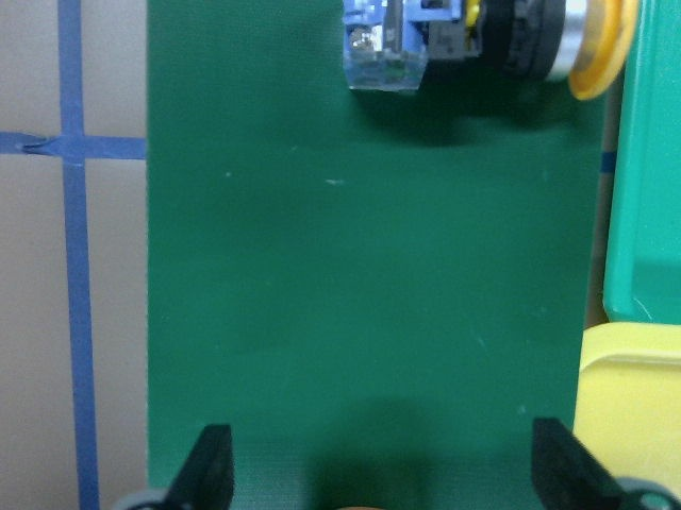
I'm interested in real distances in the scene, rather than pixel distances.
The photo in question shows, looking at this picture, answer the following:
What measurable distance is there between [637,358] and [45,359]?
0.904 feet

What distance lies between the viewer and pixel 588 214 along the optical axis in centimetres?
16.6

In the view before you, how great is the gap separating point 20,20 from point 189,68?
12.4 cm

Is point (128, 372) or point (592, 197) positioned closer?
point (592, 197)

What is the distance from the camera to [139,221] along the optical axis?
9.08 inches

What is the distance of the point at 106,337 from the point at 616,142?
0.25 metres

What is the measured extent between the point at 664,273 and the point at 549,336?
113 mm

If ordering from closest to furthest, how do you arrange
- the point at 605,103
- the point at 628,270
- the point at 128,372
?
the point at 605,103
the point at 628,270
the point at 128,372

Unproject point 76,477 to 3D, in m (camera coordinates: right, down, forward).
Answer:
(-0.132, 0.110, 0.244)

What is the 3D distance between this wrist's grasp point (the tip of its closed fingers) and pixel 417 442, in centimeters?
2.0

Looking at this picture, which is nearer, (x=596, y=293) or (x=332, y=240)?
(x=332, y=240)

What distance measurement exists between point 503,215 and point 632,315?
0.10m

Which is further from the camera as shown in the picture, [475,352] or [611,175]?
[611,175]

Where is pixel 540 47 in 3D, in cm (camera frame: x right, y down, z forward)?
(5.4, -5.7, 13.5)

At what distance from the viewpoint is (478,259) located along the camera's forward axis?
16.6 cm

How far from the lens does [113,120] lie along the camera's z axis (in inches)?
8.85

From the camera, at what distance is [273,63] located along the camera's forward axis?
156 millimetres

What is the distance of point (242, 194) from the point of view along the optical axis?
160mm

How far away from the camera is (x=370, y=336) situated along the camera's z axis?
0.17 m

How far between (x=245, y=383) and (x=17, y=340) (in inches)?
5.49

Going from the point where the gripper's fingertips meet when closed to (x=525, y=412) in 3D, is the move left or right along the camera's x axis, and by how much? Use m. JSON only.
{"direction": "right", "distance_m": 0.052}

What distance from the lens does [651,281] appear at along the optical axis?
0.24 metres

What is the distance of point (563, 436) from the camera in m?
0.13

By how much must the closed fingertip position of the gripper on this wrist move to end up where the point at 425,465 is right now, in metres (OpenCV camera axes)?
(0.017, 0.016, 0.013)

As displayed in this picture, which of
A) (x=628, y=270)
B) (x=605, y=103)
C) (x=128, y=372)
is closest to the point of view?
(x=605, y=103)

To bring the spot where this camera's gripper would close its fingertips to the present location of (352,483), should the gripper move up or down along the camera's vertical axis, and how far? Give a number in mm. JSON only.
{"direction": "down", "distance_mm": 23}

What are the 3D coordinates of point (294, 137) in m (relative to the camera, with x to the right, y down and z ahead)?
(-0.016, -0.038, 0.159)
